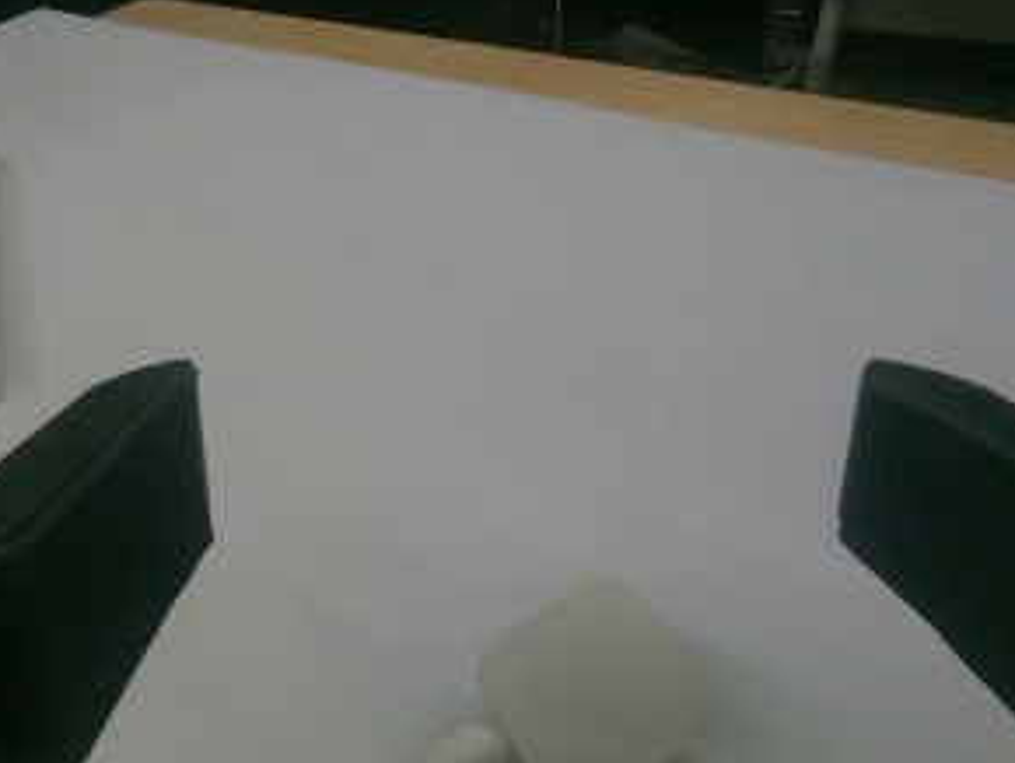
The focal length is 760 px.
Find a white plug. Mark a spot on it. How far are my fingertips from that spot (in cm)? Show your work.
Where the fingertips would meet: at (499, 390), depth ~ 11.2 cm
White plug: at (593, 677), depth ~ 15.0 cm
Forward = object depth - fingertip depth = 15.0 - 11.2 = 3.8 cm
Right of the fingertips ~ 2.2 cm
Down from the fingertips ~ 5.9 cm
Total distance = sqrt(forward**2 + right**2 + down**2) = sqrt(3.8**2 + 2.2**2 + 5.9**2) = 7.4 cm
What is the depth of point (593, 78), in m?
0.465
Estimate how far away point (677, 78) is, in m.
0.454
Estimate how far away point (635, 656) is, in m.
0.153
